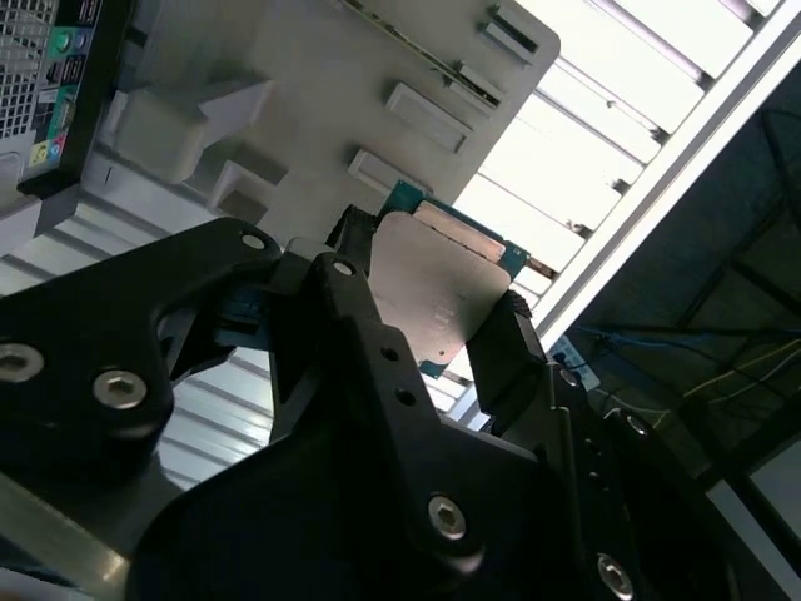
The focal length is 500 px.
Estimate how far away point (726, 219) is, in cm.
119.9
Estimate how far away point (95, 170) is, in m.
0.342
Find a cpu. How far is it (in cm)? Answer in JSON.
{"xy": [438, 294], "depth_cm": 14.9}
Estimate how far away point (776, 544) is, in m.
1.052
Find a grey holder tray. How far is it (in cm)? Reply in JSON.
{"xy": [352, 102], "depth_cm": 31.4}
